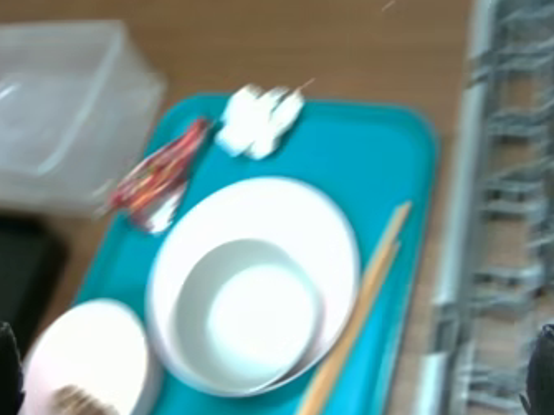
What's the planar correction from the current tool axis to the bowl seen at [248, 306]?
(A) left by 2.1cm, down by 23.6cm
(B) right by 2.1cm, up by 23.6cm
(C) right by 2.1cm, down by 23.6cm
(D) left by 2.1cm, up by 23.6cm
(A) left by 2.1cm, down by 23.6cm
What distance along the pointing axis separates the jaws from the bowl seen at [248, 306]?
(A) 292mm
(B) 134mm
(A) 292mm
